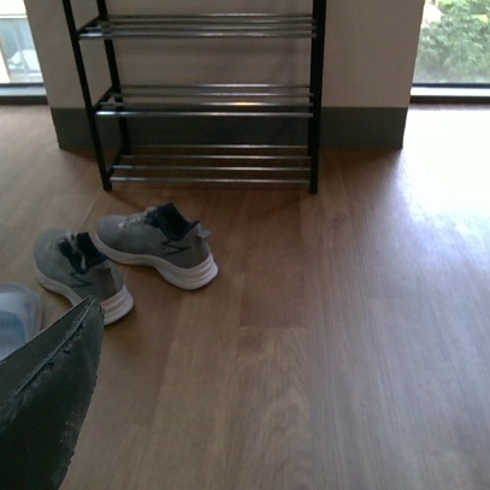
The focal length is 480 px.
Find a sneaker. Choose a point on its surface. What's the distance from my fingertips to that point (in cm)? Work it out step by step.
Where the fingertips would meet: pixel (301, 314), depth ≈ 10.0 cm
Sneaker: pixel (155, 237), depth ≈ 85.6 cm
Ahead = object depth - fingertip depth = 85.6 - 10.0 = 75.6 cm
Right of the fingertips ≈ -20.0 cm
Down from the fingertips ≈ 3.2 cm
Total distance = √(ahead² + right² + down²) = √(75.6² + (-20.0)² + 3.2²) = 78.3 cm
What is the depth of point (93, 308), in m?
0.097
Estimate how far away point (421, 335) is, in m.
0.764
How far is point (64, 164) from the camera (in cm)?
125.8
